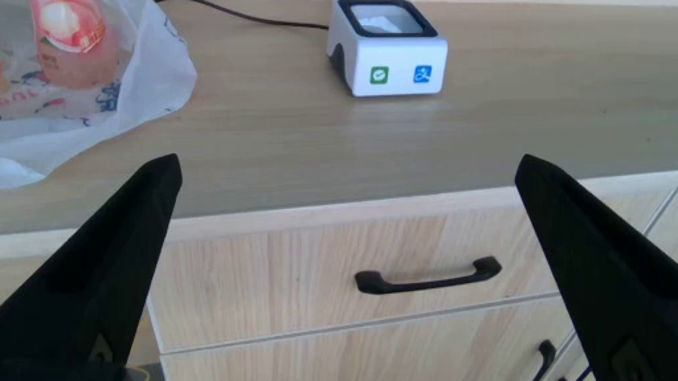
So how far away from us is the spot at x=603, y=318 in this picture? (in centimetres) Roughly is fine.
9 centimetres.
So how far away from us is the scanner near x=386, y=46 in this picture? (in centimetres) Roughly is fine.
40 centimetres.
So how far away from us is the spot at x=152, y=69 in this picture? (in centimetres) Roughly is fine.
37 centimetres.
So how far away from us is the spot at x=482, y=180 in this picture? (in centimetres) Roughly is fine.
33 centimetres.
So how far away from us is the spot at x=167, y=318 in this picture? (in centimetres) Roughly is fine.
33 centimetres.
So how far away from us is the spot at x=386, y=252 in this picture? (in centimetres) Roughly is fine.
34 centimetres.
